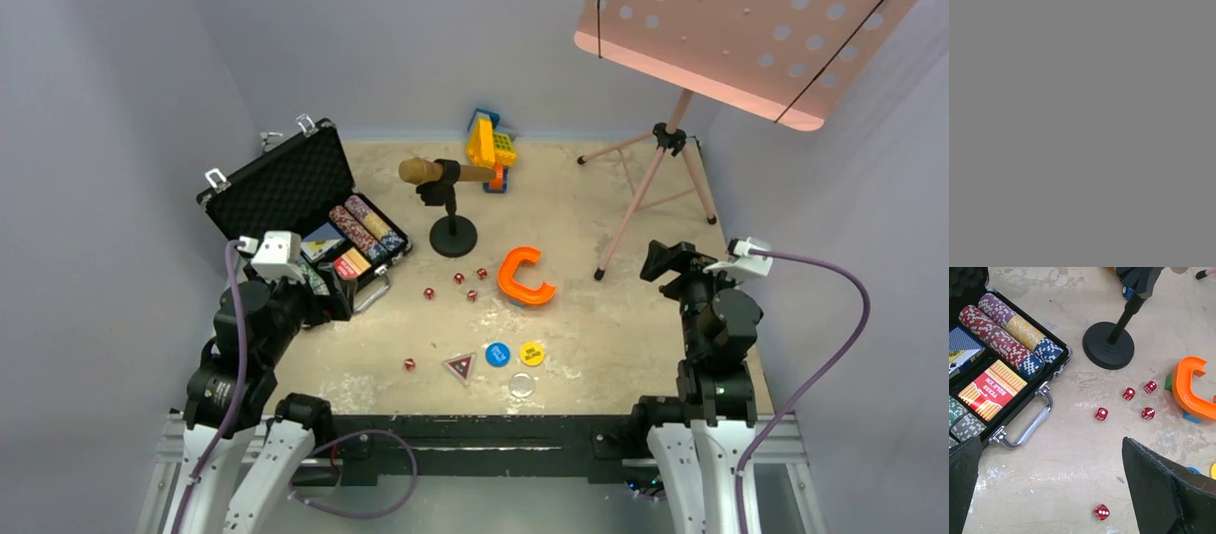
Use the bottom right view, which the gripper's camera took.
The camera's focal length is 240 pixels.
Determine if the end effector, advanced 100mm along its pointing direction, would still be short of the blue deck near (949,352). yes
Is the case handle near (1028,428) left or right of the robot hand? Left for the case handle near (1028,428).
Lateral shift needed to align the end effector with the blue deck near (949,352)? It's 181mm to the left.
